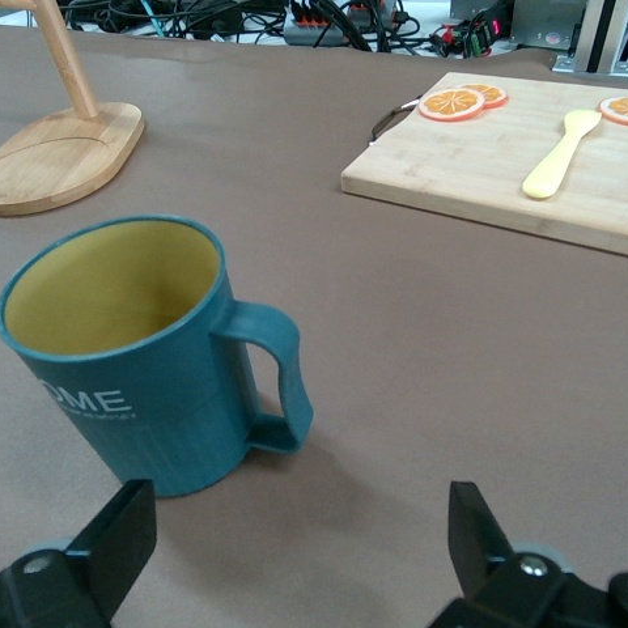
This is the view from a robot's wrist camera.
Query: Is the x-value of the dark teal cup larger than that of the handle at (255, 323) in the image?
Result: No
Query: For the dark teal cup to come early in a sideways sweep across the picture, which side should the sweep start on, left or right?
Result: Left
